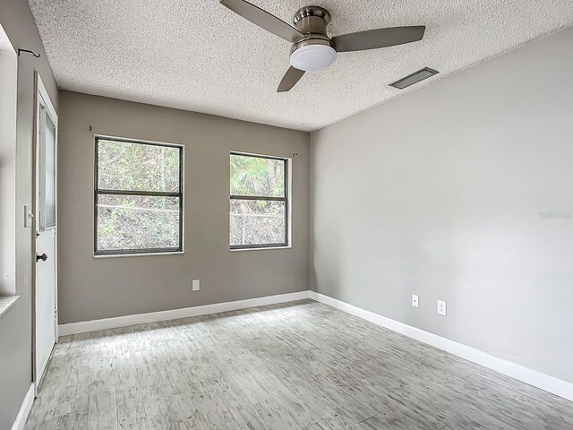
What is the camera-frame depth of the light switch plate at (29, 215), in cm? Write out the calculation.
Edges: (28, 205), (28, 227)
Real size across the line of sight ≈ 13.5 cm
Size in the image = 227 − 205 = 22 px
Focal length ≈ 320 px
Depth = focal length × real size / size in the image = 320 × 13.5 / 22 = 196.4 cm
